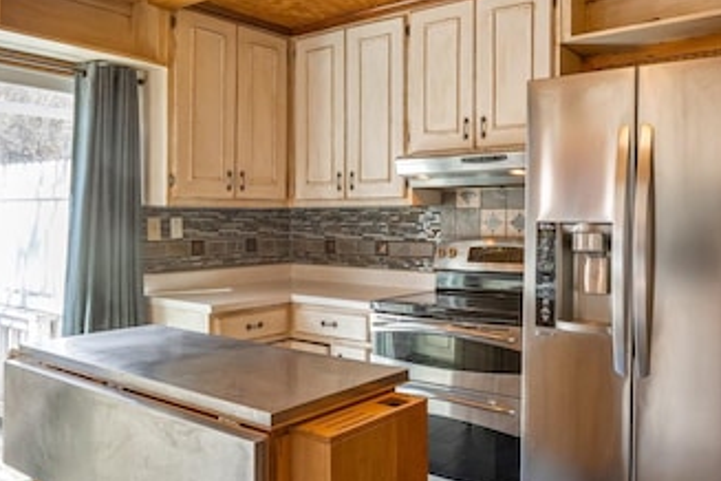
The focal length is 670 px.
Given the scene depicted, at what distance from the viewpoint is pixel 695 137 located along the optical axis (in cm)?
214

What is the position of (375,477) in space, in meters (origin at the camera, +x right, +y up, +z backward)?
(0.03, -0.50, -1.44)

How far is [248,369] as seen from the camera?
1724mm

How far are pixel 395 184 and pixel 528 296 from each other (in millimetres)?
1196

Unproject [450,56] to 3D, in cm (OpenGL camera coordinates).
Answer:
(45, 92, -330)

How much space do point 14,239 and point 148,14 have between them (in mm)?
1298

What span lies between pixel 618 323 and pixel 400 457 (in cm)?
111

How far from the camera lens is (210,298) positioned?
341 centimetres

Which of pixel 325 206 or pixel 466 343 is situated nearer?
pixel 466 343

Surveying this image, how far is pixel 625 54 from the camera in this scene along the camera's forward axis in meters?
3.08

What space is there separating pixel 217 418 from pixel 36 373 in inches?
28.2

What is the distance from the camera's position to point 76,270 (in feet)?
10.6

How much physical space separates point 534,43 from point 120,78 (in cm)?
202

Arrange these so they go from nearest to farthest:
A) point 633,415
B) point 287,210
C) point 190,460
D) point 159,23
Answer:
point 190,460 → point 633,415 → point 159,23 → point 287,210

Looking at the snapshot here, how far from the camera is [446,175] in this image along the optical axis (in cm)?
325

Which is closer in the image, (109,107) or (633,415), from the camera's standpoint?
(633,415)

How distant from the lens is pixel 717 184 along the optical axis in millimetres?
2108

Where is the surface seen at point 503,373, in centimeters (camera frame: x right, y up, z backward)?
(60, -55, -278)

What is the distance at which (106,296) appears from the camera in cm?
330

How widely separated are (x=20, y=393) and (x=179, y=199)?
1678 mm

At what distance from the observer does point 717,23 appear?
2634 millimetres

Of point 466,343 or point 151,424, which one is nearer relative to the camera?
point 151,424

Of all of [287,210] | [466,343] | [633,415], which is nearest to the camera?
[633,415]
